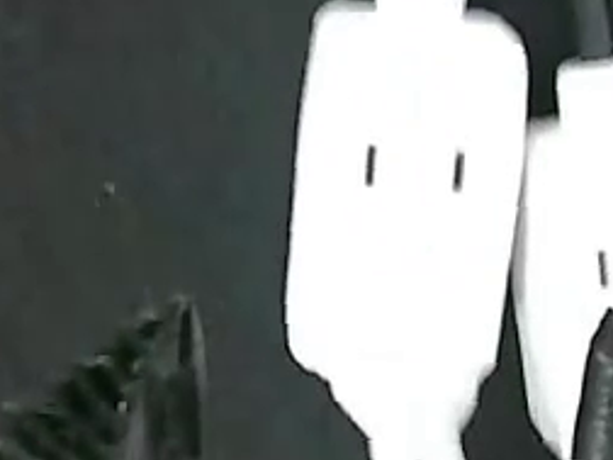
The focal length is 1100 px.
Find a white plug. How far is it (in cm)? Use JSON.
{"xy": [409, 159], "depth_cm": 14.8}
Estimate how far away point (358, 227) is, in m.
0.149
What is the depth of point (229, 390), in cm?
17.9
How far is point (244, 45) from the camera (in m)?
0.164
